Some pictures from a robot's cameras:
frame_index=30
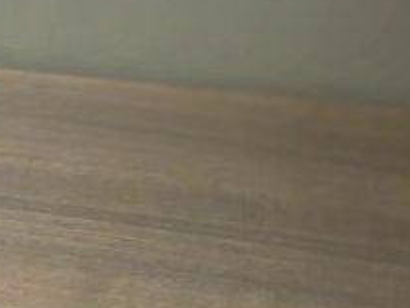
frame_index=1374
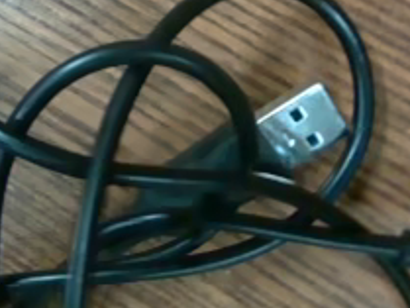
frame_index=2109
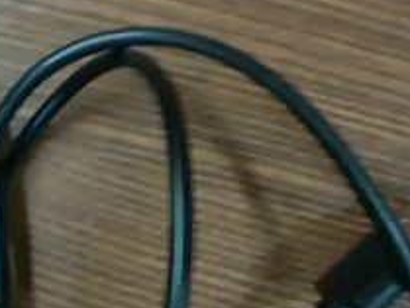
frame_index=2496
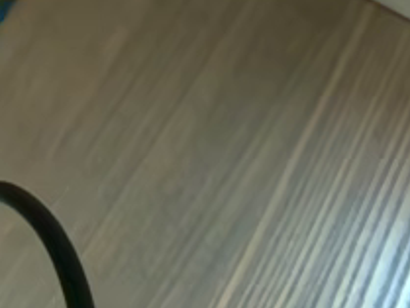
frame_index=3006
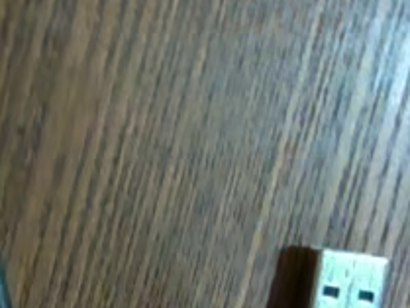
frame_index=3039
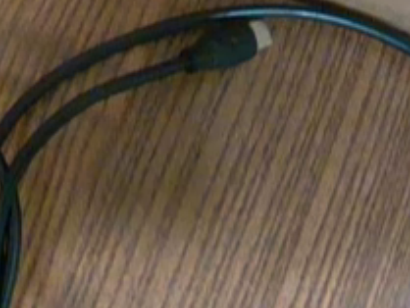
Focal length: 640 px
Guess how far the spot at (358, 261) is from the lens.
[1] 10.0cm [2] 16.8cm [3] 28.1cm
[2]

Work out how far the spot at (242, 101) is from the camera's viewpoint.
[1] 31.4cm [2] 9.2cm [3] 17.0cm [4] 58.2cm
[3]

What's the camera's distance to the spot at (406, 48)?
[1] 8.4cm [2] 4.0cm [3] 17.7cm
[3]

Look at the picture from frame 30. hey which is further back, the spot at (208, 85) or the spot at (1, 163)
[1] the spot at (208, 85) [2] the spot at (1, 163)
[1]

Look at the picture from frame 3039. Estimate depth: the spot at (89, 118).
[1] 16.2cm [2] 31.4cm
[1]

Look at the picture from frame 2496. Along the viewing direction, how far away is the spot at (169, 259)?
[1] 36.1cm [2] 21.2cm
[1]

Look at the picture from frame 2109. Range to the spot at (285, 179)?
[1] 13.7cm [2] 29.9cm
[1]

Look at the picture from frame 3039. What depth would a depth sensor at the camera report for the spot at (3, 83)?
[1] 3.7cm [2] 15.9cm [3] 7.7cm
[2]

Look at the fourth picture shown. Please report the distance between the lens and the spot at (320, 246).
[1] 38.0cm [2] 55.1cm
[1]

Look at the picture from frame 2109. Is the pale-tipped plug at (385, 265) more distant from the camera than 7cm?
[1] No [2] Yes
[2]

